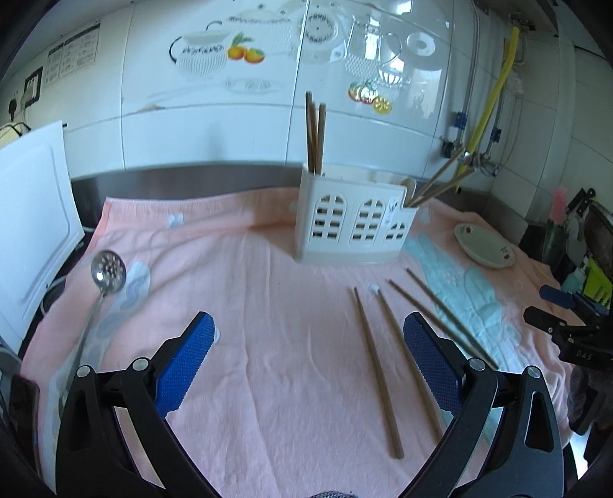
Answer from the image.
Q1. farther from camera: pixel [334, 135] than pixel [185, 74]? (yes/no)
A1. Yes.

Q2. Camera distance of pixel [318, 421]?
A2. 17.7 cm.

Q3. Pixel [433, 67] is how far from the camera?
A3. 34.6 cm.

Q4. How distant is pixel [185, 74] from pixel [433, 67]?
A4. 49.4 cm.

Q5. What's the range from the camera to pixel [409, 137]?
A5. 44.3 cm.

